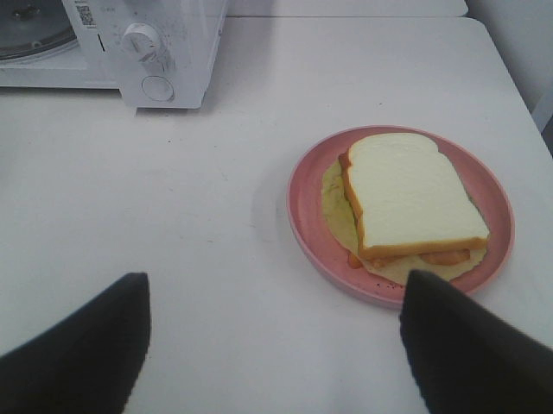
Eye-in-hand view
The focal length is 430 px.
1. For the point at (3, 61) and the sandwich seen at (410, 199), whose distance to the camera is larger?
point at (3, 61)
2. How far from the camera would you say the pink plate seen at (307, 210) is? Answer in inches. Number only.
16.9
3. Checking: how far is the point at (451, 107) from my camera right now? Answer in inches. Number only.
21.4
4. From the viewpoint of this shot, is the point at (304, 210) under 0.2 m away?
no
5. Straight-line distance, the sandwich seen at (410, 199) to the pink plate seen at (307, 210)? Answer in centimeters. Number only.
10.0
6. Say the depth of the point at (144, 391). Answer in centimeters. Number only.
33.5
